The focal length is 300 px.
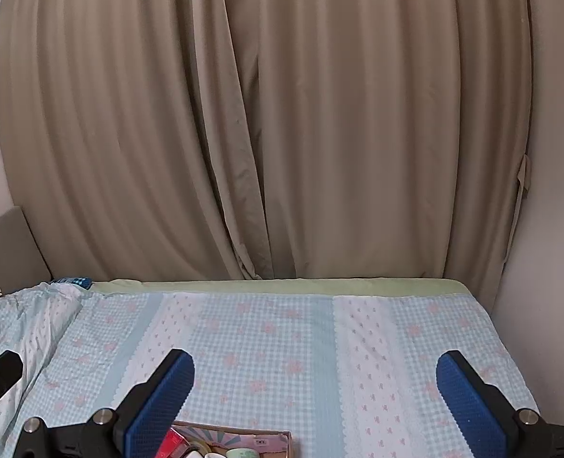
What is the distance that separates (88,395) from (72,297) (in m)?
0.49

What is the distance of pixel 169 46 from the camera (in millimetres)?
707

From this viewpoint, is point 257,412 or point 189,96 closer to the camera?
point 257,412

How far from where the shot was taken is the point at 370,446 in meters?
0.46

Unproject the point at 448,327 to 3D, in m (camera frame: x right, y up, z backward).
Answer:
(0.487, -0.278, -0.725)

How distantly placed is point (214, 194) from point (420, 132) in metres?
0.66

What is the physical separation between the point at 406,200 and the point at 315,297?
41.4 cm

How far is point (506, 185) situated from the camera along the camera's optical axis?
2.378ft

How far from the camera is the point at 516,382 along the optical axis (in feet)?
1.63

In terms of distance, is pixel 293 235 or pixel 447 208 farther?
pixel 293 235

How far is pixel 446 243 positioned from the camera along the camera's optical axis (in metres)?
0.86

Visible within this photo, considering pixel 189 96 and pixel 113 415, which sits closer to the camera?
pixel 113 415

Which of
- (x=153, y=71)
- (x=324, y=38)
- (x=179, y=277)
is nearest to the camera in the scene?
(x=324, y=38)

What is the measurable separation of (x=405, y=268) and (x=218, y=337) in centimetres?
64.1

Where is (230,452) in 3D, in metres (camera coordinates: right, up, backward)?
(-0.110, -0.417, -0.432)

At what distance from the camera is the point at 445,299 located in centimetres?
83.2

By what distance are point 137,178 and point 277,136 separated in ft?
1.67

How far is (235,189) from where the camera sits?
0.93 m

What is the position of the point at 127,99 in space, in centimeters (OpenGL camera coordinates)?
(-51.5, 44.4, -81.4)

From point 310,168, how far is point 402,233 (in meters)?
0.35

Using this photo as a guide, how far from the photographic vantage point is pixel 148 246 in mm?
1043

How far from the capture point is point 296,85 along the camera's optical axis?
30.62 inches

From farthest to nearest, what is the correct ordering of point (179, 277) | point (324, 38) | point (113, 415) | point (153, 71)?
1. point (179, 277)
2. point (153, 71)
3. point (324, 38)
4. point (113, 415)
